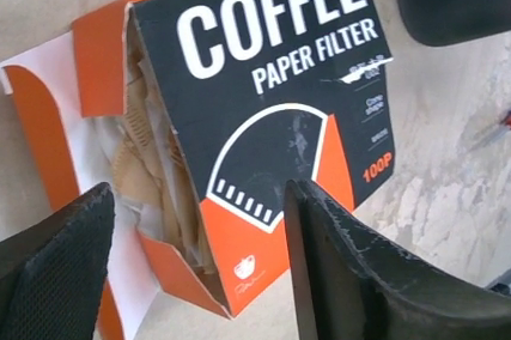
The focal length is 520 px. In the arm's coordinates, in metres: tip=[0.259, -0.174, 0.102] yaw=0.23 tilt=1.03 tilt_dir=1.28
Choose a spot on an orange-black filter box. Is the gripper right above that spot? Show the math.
Orange-black filter box: at (225, 64)
Where the gripper would land: (102, 165)
Gap right in the picture ≈ 0.033 m
Gap up in the picture ≈ 0.040 m
Picture right, in the arm's axes = (cos(yaw), sin(yaw)) = (cos(0.23), sin(0.23)) = (0.974, 0.228)
Picture up, in the arm's axes = (-sin(yaw), cos(yaw)) = (-0.228, 0.974)
Move = gap right × picture right + gap up × picture up = 0.033 × (0.974, 0.228) + 0.040 × (-0.228, 0.974) = (0.023, 0.046) m
New position = tip + move = (0.259, -0.174) + (0.023, 0.046) = (0.282, -0.128) m
Length of the move = √(0.023² + 0.046²) = 0.051 m
Lined up (within 0.02 m)? 0.051 ≥ 0.02, so no
